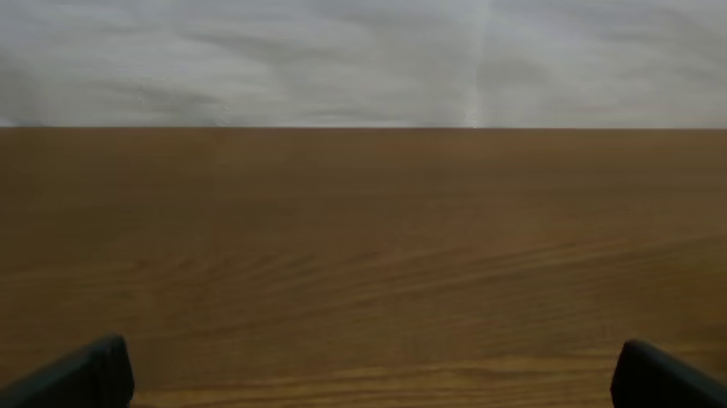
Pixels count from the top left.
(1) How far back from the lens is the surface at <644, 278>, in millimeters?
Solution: 423
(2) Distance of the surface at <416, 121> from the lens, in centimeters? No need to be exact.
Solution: 67
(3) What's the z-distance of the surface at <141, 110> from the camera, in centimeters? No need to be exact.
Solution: 60
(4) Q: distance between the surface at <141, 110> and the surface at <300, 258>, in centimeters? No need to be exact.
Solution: 33
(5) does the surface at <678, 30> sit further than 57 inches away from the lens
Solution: no
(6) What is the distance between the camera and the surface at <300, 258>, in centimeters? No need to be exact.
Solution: 41
